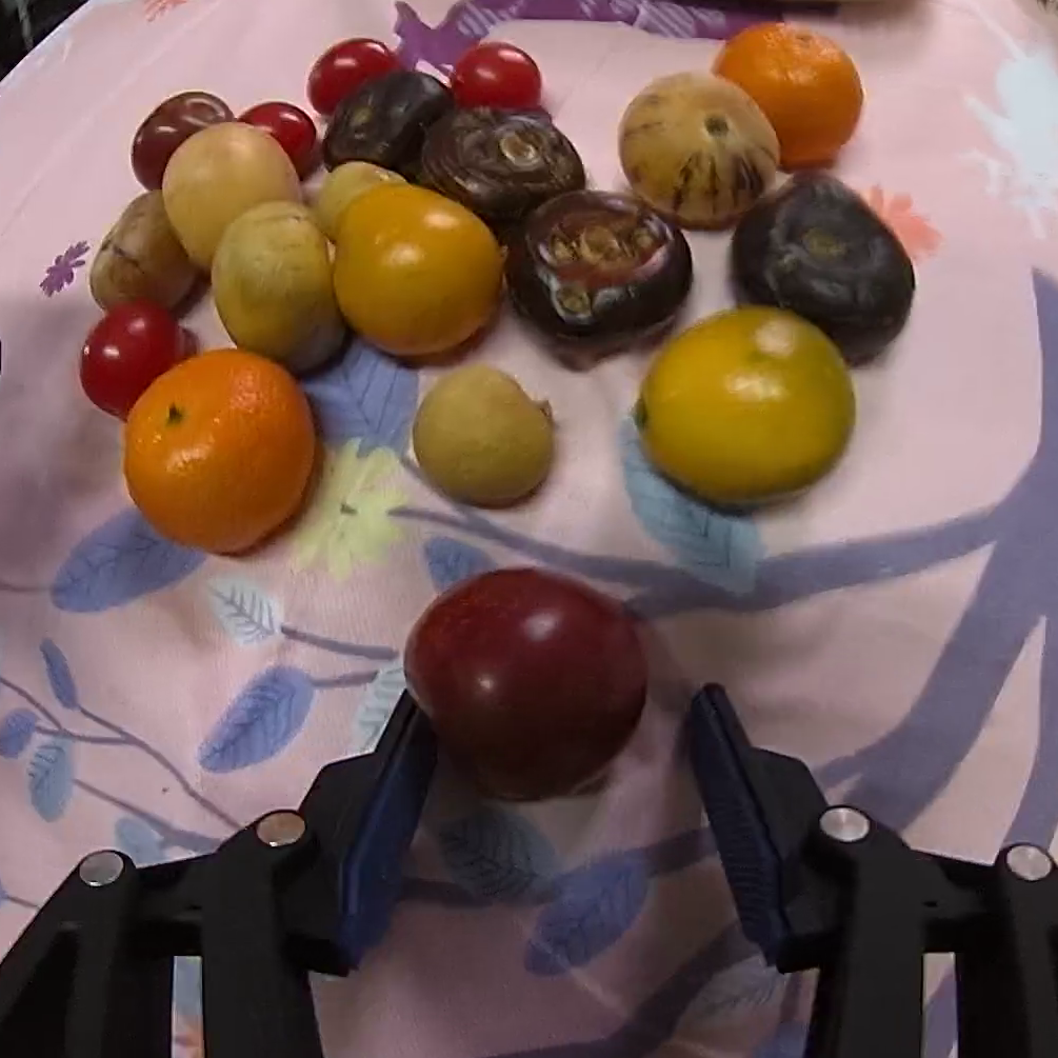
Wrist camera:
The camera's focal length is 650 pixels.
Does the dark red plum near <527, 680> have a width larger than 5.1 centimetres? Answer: Nope
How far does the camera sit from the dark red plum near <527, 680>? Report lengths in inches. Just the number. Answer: 3.7
